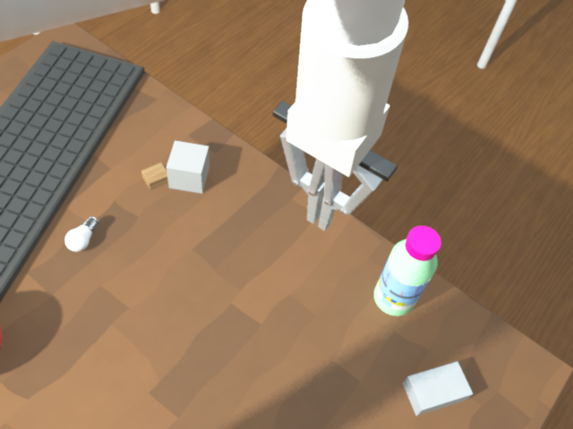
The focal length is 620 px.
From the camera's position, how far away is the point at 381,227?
165.5 cm

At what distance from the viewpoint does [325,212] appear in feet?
1.611

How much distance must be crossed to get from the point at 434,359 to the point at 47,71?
577mm

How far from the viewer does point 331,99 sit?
1.118ft

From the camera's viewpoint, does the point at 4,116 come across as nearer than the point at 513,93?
Yes

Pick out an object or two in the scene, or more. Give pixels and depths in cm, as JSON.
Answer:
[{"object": "bottle", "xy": [407, 272], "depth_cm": 57.8}]

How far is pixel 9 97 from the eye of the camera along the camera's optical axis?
752 millimetres

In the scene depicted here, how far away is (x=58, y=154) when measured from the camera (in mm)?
709

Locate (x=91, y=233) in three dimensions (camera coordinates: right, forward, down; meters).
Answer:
(-0.209, 0.663, 0.021)

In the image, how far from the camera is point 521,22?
215.9cm

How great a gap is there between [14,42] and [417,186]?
51.45 inches

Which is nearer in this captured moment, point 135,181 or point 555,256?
point 135,181

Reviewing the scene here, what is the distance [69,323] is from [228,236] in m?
0.188

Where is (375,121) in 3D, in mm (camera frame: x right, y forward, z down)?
(53, 369, -55)

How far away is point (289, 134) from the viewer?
1.327 ft

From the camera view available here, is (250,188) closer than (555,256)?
Yes

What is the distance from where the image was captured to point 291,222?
27.71 inches

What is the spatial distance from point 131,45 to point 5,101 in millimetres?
1277
